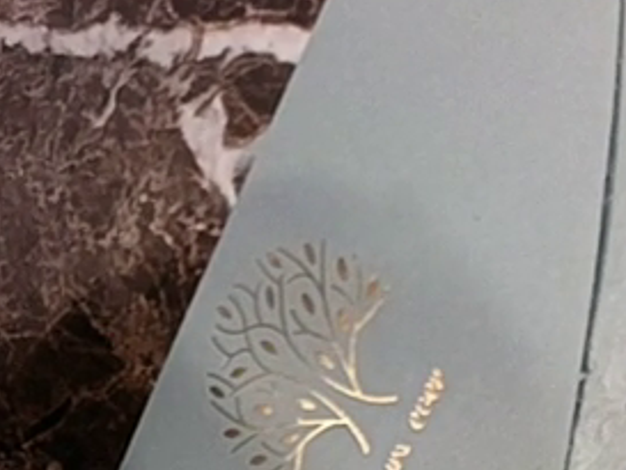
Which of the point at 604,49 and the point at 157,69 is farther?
the point at 157,69

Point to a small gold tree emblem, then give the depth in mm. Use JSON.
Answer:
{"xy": [296, 363], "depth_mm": 99}

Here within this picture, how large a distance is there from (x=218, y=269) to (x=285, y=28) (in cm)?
3.5

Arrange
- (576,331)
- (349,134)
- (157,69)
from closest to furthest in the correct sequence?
(576,331)
(349,134)
(157,69)

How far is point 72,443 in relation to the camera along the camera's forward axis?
126 millimetres

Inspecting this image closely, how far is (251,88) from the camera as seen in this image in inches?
4.35

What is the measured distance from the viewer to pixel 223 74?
11.4 centimetres

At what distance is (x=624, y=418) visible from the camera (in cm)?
7.3

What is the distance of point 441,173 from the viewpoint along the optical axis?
9.0 centimetres

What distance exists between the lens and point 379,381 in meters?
0.091

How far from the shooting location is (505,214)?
0.084 meters

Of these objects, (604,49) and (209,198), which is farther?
(209,198)

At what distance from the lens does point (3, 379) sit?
0.141 m

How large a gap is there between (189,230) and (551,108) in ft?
0.185

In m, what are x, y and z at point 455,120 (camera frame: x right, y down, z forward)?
(0.017, -0.013, 0.090)

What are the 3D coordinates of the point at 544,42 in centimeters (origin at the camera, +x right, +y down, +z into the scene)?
(2.6, -2.1, 8.4)

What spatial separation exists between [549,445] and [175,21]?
8.6 cm
